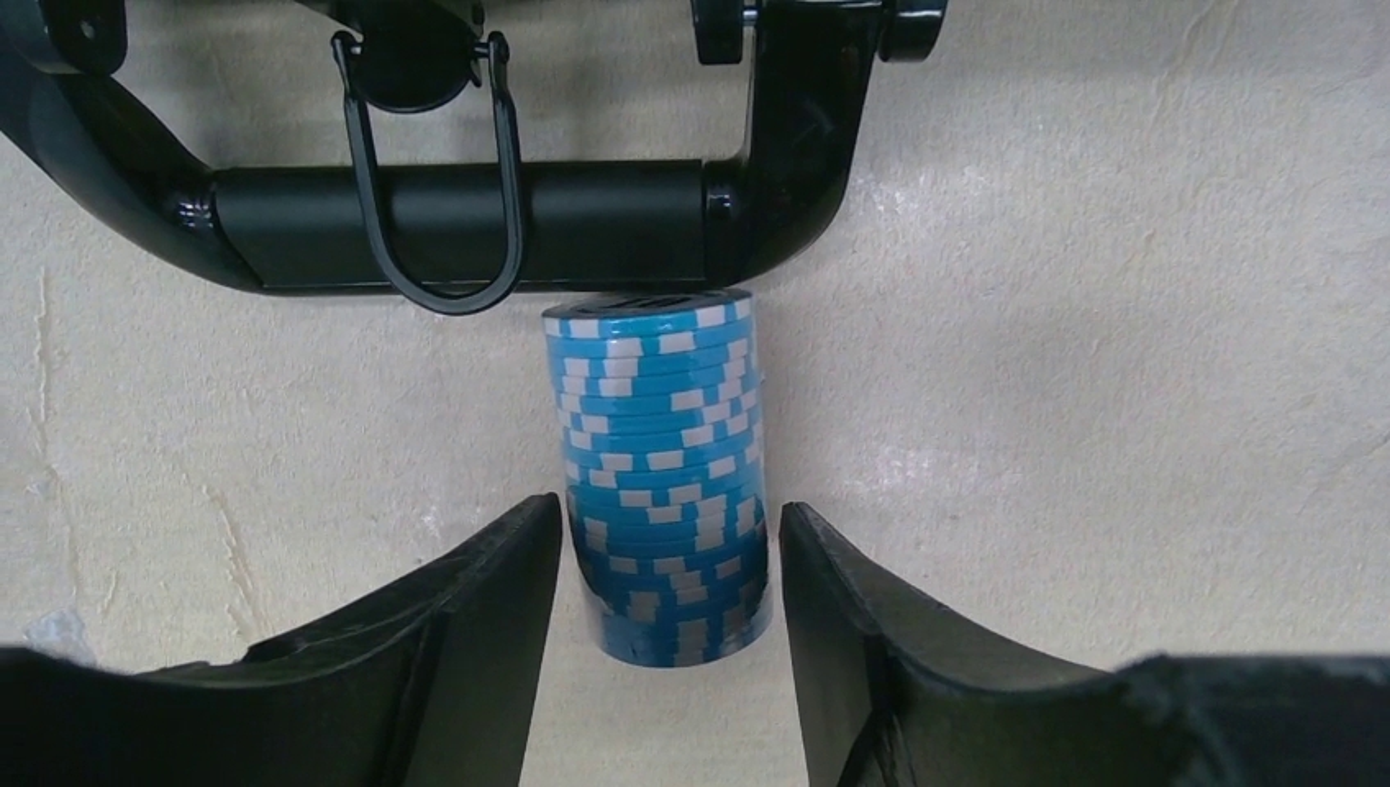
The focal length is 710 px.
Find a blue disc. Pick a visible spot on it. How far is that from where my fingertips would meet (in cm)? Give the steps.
Where the fingertips would meet: pixel (669, 514), depth ~ 14.8 cm
Blue disc: pixel (610, 315), depth ~ 11.7 cm
Ahead = object depth - fingertip depth = 11.7 - 14.8 = -3.1 cm
Right of the fingertips ~ -0.8 cm
Down from the fingertips ~ -3.8 cm
Total distance = sqrt(ahead**2 + right**2 + down**2) = sqrt((-3.1)**2 + (-0.8)**2 + (-3.8)**2) = 5.0 cm
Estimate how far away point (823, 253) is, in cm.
15.2
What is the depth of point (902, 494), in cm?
16.7
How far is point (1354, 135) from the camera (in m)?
0.144
